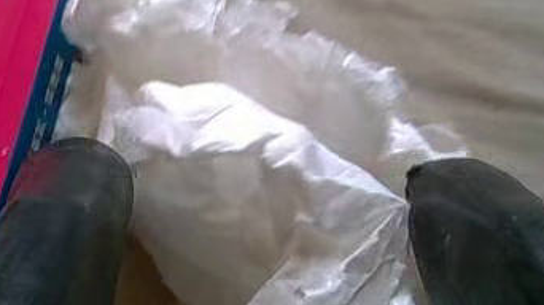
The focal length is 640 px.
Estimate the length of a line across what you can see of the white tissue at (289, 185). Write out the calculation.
True size ≈ 5.6 cm
Edges: (159, 271), (404, 111)
Size in the image = √((404 - 159)² + (271 - 111)²) = 293 px
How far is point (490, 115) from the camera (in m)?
0.129
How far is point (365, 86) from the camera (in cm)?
12.2
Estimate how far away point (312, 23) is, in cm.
12.8
